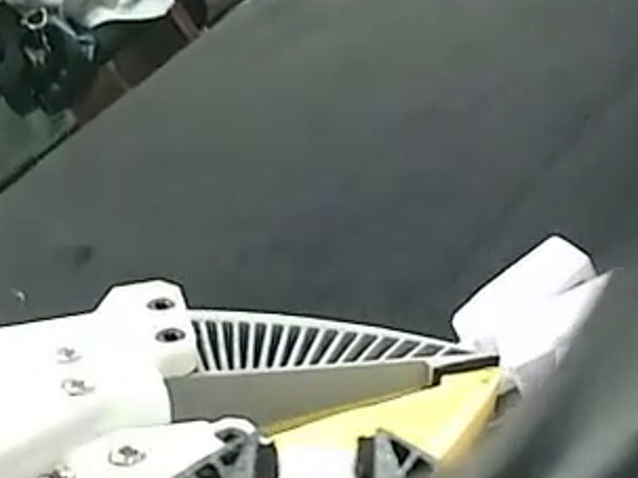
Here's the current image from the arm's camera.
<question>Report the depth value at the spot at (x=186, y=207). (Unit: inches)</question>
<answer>It's about 21 inches away.</answer>
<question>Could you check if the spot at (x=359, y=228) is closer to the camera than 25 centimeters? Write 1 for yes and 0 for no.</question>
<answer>0</answer>
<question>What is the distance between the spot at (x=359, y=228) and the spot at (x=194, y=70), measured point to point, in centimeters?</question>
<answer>Just about 27 centimeters.</answer>
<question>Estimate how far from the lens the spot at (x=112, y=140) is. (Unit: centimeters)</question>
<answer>The depth is 63 centimeters.</answer>
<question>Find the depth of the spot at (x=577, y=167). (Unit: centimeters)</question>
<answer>The depth is 40 centimeters.</answer>
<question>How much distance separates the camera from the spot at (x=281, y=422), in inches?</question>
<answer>That's 7 inches.</answer>
